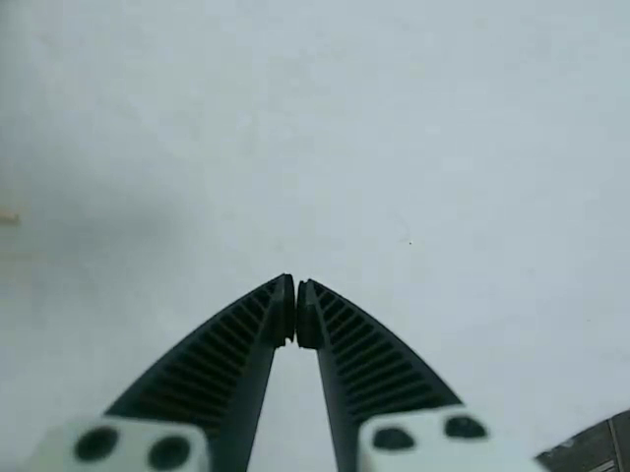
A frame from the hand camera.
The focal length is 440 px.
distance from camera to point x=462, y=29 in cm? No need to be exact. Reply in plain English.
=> The distance between the lens and point x=462, y=29 is 19 cm.
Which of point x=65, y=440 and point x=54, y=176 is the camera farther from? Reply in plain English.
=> Checking point x=65, y=440 against point x=54, y=176, the farther from the camera turns out to be point x=54, y=176.
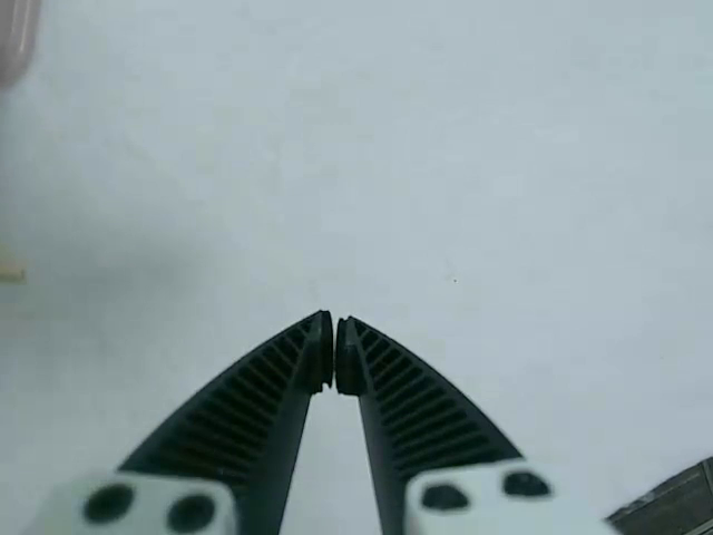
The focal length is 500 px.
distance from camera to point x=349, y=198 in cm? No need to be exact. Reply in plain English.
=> The distance between the lens and point x=349, y=198 is 20 cm.
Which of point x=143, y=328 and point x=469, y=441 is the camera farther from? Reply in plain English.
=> Checking point x=143, y=328 against point x=469, y=441, the farther from the camera turns out to be point x=143, y=328.
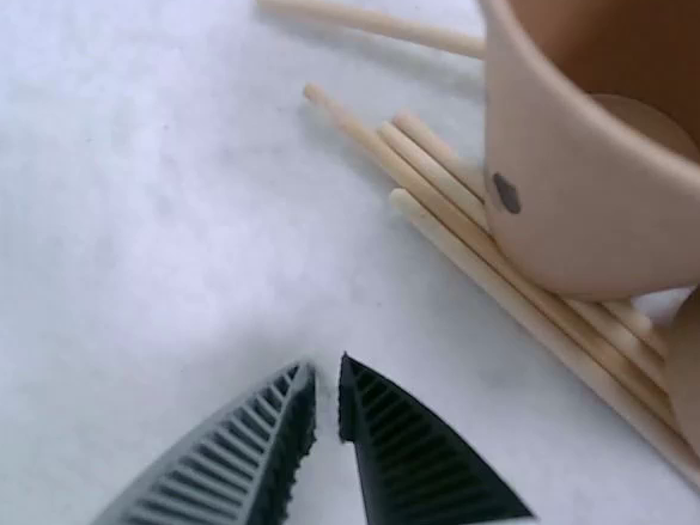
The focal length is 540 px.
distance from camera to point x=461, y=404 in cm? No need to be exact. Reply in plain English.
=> The distance between the lens and point x=461, y=404 is 14 cm.
